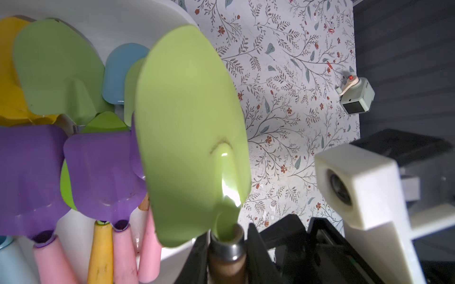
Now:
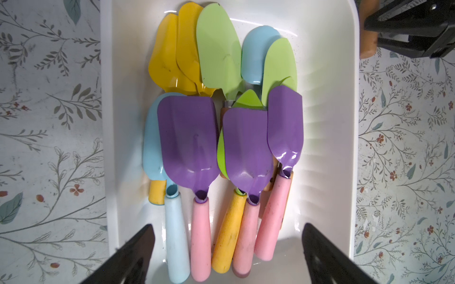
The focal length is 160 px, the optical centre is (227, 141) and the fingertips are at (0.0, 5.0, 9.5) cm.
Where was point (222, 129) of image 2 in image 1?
[65, 159]
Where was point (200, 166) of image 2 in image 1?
[32, 207]
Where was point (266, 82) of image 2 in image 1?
[129, 102]
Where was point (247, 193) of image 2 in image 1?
[109, 221]
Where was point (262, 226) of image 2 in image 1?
[142, 248]
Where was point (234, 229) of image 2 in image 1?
[101, 262]
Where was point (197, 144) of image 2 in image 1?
[24, 182]
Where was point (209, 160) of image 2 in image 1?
[46, 197]
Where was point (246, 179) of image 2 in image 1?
[102, 207]
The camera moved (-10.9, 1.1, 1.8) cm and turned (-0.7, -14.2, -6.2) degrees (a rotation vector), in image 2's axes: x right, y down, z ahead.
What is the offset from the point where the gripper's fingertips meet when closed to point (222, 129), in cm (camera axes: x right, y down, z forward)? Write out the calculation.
Same point in image 1: (65, 159)
Lens distortion: small
With the camera's turn undone = (65, 159) rotated by (0.7, 14.2, 6.2) degrees = (130, 141)
Shift in x = 130 − 222 = -92 px
Pixels from centre = 130 − 227 = -97 px
Depth = (focal length × move right − pixels from centre × move ahead) / shift = (160 × (-10.9) − (-97) × 1.8) / (-92) = (-1744 − (-174.6)) / (-92) = -1569.4 / (-92) = 17.1 cm
Right of the camera = (x − centre x) × depth / focal length = (222 − 227) × 17.1 / 160 = -0.5 cm
Down from the camera = (y − centre y) × depth / focal length = (129 − 141) × 17.1 / 160 = -1.3 cm
Offset = (right, down, depth) − fingertips = (-0.5, -1.3, 17.1) − (0.0, 5.0, 9.5) = (-0.5, -6.3, 7.6) cm
Is that point where the fingertips would close? no
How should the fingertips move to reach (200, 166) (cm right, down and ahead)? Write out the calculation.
Same point in image 1: (32, 207)
Lens distortion: small
With the camera's turn undone = (32, 207) rotated by (0.7, 14.2, 6.2) degrees = (105, 176)
Shift in x = 105 − 200 = -95 px
Pixels from centre = 105 − 227 = -122 px
Depth = (focal length × move right − pixels from centre × move ahead) / shift = (160 × (-10.9) − (-122) × 1.8) / (-95) = (-1744 − (-219.6)) / (-95) = -1524.4 / (-95) = 16.0 cm
Right of the camera = (x − centre x) × depth / focal length = (200 − 227) × 16.0 / 160 = -2.7 cm
Down from the camera = (y − centre y) × depth / focal length = (166 − 141) × 16.0 / 160 = 2.5 cm
Offset = (right, down, depth) − fingertips = (-2.7, 2.5, 16.0) − (0.0, 5.0, 9.5) = (-2.7, -2.5, 6.5) cm
Is that point where the fingertips would close? no
